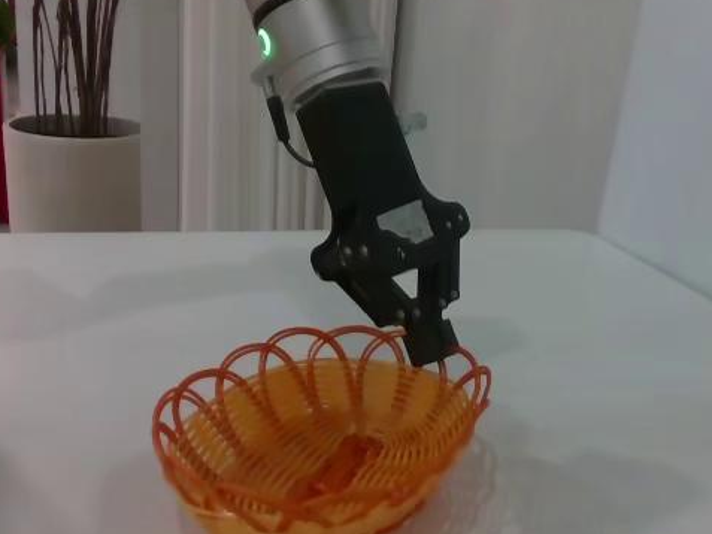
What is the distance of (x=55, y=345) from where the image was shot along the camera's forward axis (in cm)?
50.3

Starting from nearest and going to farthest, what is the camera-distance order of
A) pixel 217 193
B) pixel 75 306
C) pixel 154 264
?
pixel 75 306
pixel 154 264
pixel 217 193

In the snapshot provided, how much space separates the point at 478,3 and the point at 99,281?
2.835 feet

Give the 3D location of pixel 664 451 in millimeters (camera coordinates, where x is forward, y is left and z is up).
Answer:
(432, -149, -89)

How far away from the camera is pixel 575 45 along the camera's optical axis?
3.372 feet

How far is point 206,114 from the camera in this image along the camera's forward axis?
1652mm

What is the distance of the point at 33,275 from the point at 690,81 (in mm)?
501

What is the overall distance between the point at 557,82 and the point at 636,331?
553 mm

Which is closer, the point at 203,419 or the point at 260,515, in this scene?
the point at 260,515

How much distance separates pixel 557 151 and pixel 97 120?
1.538 meters

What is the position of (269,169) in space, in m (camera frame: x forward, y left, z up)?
(1.695, 0.161, 0.182)

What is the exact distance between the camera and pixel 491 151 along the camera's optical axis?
126.3cm

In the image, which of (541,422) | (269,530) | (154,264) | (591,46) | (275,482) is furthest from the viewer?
(591,46)

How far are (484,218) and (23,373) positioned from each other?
0.906 m

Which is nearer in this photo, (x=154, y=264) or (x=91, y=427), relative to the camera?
(x=91, y=427)

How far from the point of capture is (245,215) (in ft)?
5.637

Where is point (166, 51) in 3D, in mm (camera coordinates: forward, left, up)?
(1715, 353, 402)

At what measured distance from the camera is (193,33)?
160.7 centimetres

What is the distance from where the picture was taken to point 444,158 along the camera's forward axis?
144.5 cm

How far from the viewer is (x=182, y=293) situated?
598 mm

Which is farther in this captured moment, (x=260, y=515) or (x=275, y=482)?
(x=275, y=482)

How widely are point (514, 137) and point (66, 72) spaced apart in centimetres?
151.0

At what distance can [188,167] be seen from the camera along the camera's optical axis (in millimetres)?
1684
